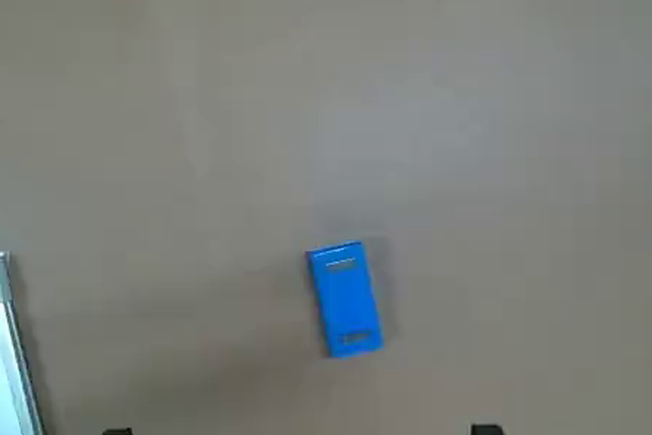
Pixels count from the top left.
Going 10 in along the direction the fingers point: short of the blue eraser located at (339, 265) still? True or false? true
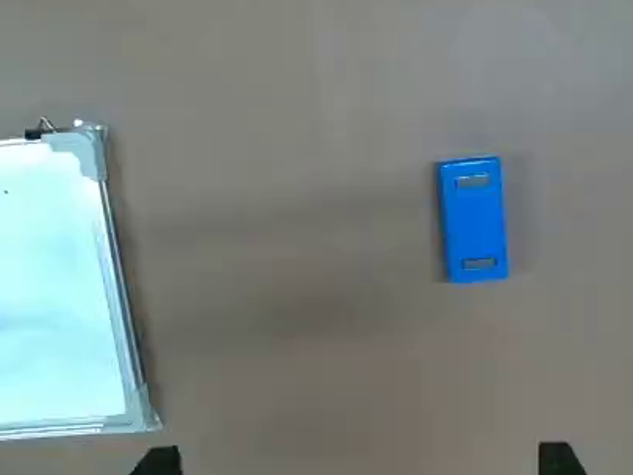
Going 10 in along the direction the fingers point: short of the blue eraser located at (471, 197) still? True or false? true
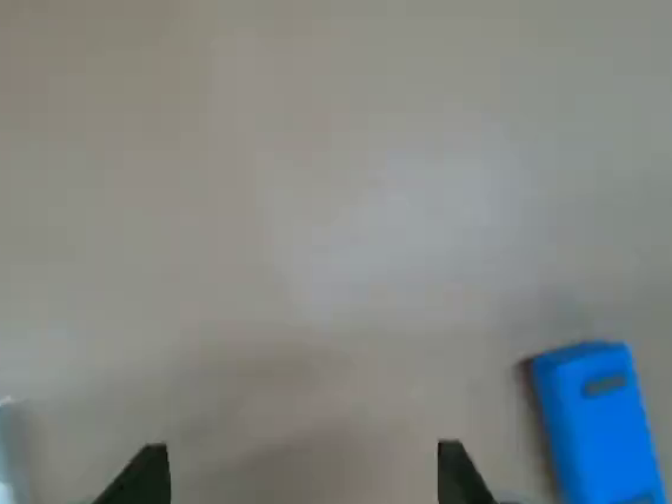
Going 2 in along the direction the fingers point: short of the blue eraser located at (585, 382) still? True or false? true
